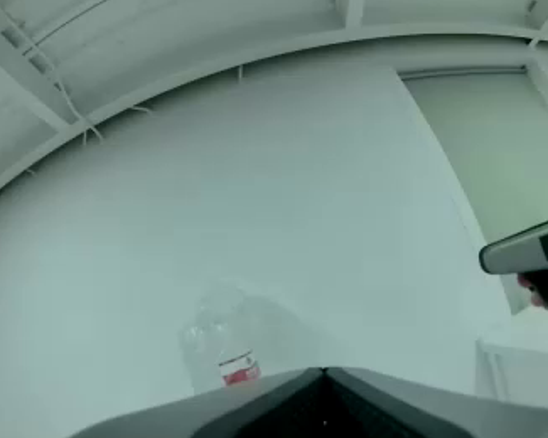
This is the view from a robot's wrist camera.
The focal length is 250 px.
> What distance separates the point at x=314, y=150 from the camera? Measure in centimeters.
120.6 centimeters.
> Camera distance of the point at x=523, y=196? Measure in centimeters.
103.3 centimeters.
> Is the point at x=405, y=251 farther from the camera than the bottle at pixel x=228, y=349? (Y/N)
Y.
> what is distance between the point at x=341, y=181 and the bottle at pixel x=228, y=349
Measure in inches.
33.2 inches.
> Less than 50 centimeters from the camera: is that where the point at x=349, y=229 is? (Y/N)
N.
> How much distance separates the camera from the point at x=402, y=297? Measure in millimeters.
949 millimeters.
